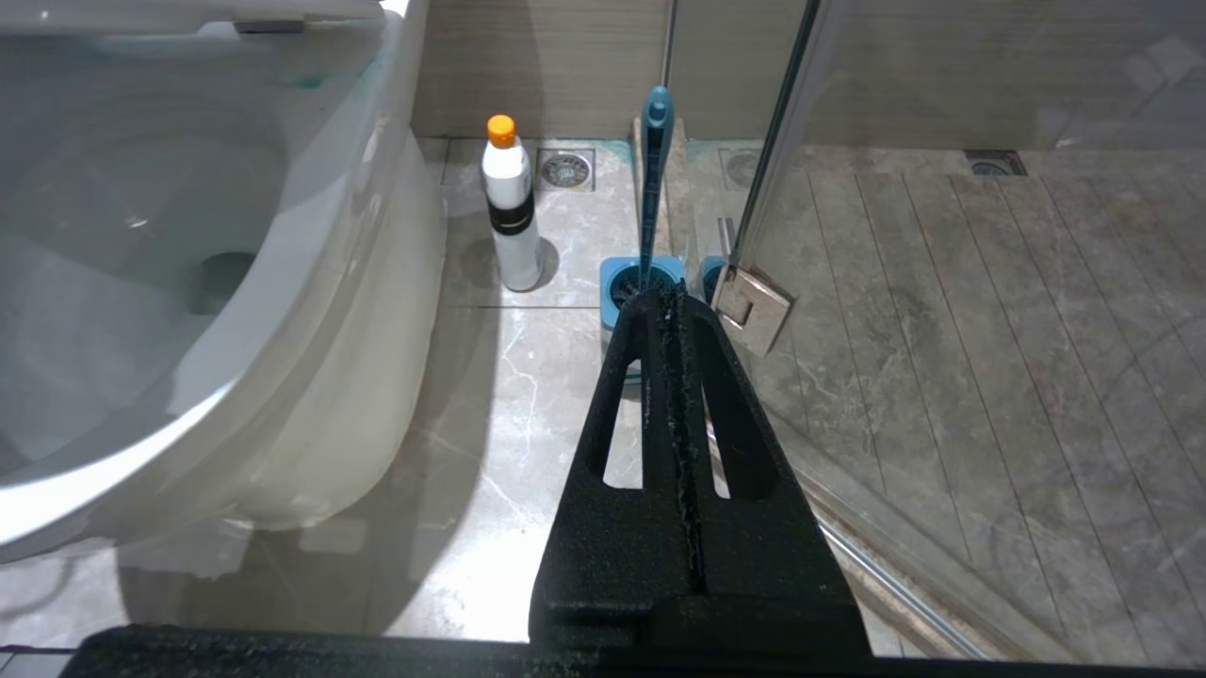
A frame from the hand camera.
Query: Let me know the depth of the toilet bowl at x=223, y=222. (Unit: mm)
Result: About 614 millimetres.
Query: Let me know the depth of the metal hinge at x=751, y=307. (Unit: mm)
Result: About 493 millimetres.
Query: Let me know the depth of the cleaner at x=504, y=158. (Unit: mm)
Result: About 664 millimetres.
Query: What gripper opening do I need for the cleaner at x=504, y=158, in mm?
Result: Close to 54 millimetres.
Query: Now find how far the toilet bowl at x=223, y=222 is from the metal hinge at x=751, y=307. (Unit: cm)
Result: Best guess: 53.1 centimetres.
